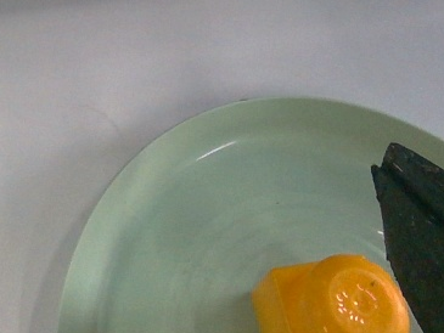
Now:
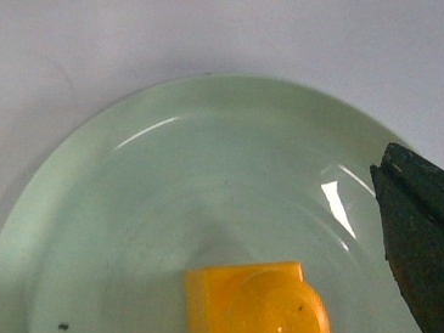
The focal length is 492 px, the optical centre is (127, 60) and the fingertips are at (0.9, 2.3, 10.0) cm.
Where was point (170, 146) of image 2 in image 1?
[219, 173]
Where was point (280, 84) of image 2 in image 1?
[314, 101]
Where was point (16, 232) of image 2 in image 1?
[81, 271]
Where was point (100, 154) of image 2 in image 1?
[152, 189]
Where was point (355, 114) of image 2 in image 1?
[395, 124]
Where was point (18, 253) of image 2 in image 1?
[86, 291]
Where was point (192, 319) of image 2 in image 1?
[267, 328]
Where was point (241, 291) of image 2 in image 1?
[311, 278]
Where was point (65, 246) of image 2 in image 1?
[130, 281]
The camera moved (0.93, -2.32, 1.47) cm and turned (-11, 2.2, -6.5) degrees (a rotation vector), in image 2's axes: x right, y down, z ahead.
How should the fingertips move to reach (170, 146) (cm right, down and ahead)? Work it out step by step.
In image 1: (219, 173)
Lens distortion: small
With the camera's turn undone = (219, 173) rotated by (11, -2.2, 6.5) degrees = (190, 85)
Shift in y = 85 − 146 = -61 px
Pixels from centre = 85 − 60 = 25 px
Depth = (focal length × move down − pixels from centre × move ahead) ÷ shift = (492 × (-2.32) − 25 × 1.47) ÷ (-61) = (-1141.44 − 36.75) ÷ (-61) = -1178.19 ÷ (-61) = 19.3 cm
Right of the camera = (x − centre x) × depth ÷ focal length = (170 − 127) × 19.3 ÷ 492 = 1.7 cm
Down from the camera = (y − centre y) × depth ÷ focal length = (146 − 60) × 19.3 ÷ 492 = 3.4 cm
From the fingertips = (right, down, depth) − fingertips = (1.7, 3.4, 19.3) − (0.9, 2.3, 10.0) = (0.8, 1.1, 9.3) cm
Between the fingers? no
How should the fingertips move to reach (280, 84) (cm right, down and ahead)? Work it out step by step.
In image 1: (314, 101)
Lens distortion: small
With the camera's turn undone = (314, 101) rotated by (11, -2.2, 6.5) degrees = (292, 26)
Shift in y = 26 − 84 = -58 px
Pixels from centre = 26 − 60 = -34 px
Depth = (focal length × move down − pixels from centre × move ahead) ÷ shift = (492 × (-2.32) − (-34) × 1.47) ÷ (-58) = (-1141.44 − (-49.98)) ÷ (-58) = -1091.46 ÷ (-58) = 18.8 cm
Right of the camera = (x − centre x) × depth ÷ focal length = (280 − 127) × 18.8 ÷ 492 = 5.8 cm
Down from the camera = (y − centre y) × depth ÷ focal length = (84 − 60) × 18.8 ÷ 492 = 0.9 cm
From the fingertips = (right, down, depth) − fingertips = (5.8, 0.9, 18.8) − (0.9, 2.3, 10.0) = (4.9, -1.4, 8.8) cm
Between the fingers? no
